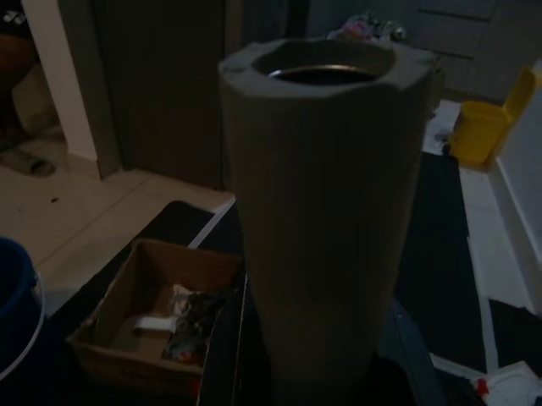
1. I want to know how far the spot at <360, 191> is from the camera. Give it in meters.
approximately 0.058 meters
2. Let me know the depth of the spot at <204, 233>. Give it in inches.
approximately 45.3 inches
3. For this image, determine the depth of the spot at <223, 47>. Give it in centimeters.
approximately 101.7 centimeters
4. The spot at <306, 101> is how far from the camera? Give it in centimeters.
approximately 5.0 centimeters
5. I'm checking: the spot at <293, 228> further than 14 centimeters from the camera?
no
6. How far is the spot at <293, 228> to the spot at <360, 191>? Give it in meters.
approximately 0.013 meters
